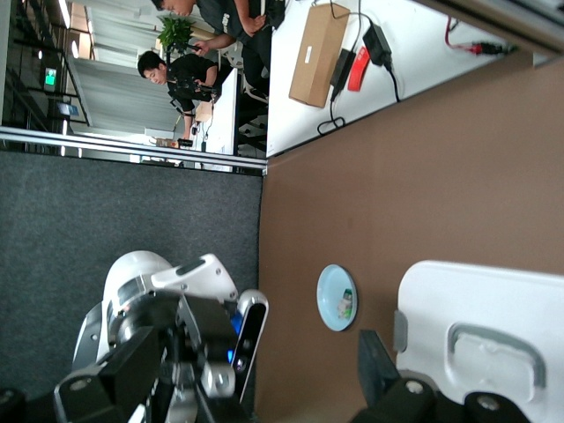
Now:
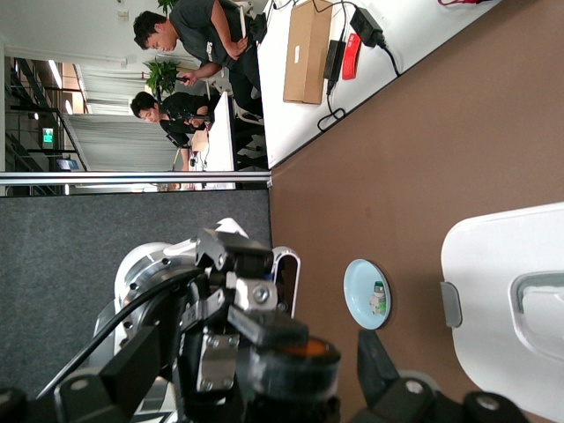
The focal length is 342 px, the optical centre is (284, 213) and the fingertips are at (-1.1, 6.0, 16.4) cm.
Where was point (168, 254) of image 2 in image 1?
[155, 285]
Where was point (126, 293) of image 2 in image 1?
[116, 312]
